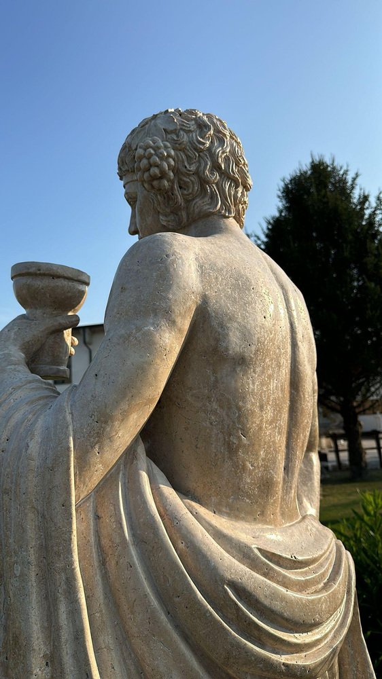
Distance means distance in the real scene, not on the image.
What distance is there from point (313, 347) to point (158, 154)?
3.08 ft

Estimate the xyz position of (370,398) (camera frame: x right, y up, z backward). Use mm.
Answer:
(6133, -2006, -18531)

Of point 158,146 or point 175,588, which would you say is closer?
point 175,588

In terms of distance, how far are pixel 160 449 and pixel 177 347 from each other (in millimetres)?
352

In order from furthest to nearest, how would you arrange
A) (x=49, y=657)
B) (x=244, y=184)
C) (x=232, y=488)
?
(x=244, y=184), (x=232, y=488), (x=49, y=657)

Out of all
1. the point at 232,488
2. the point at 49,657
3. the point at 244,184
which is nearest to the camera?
the point at 49,657

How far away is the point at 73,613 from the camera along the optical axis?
4.46 ft

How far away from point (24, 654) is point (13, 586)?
0.16 m

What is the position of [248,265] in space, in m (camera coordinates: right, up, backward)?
(0.20, 0.26, -1.90)

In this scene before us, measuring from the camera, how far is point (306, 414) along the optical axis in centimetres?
201

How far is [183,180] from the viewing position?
2.00m

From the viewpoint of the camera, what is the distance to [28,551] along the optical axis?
4.57ft

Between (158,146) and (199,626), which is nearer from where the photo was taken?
(199,626)

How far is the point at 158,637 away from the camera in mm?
1426

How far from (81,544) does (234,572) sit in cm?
42

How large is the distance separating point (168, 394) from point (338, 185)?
57.7ft

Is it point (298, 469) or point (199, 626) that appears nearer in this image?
point (199, 626)

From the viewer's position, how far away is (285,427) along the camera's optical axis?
1.90 metres

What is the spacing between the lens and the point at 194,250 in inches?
69.5

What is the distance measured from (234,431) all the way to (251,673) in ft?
2.19

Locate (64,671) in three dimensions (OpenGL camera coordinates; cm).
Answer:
(-31, -81, -133)

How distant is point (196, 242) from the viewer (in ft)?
5.96

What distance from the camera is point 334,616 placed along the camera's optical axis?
175 cm
